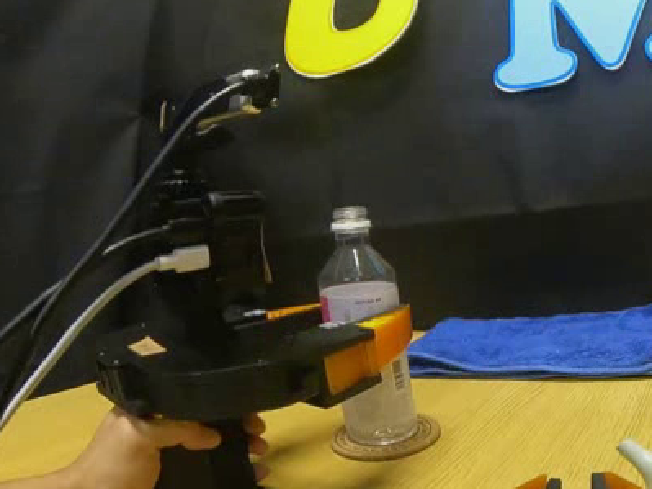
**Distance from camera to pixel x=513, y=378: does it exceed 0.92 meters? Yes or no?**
no

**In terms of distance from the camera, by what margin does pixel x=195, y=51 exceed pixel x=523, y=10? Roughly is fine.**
Close to 0.40 meters.

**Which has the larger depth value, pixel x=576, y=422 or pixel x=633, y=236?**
That would be pixel x=633, y=236.

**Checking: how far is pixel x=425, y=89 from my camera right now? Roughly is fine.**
It's roughly 0.69 meters from the lens.

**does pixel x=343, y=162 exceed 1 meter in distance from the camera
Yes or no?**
no

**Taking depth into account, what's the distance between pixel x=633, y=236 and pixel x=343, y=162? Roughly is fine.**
Roughly 0.43 meters.

